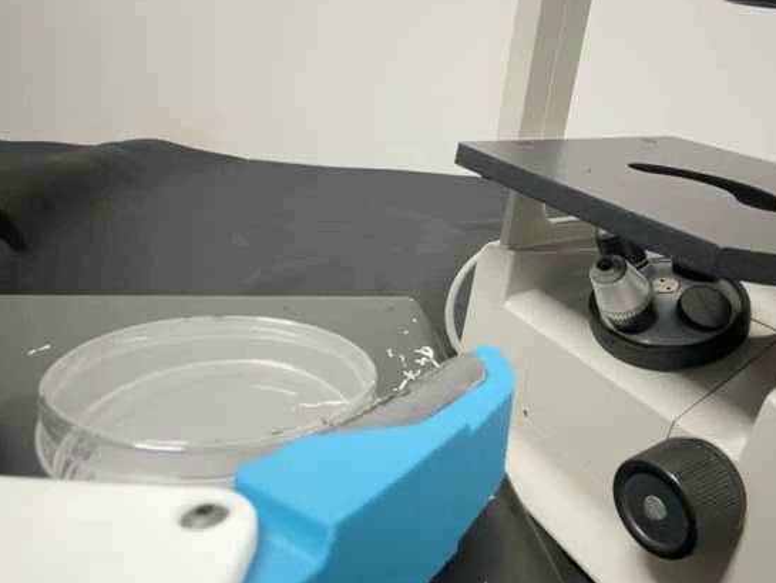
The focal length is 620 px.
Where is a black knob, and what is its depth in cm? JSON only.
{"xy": [679, 489], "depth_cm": 23.9}
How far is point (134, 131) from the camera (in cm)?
101.9
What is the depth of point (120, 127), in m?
1.02
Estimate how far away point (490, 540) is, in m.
0.16
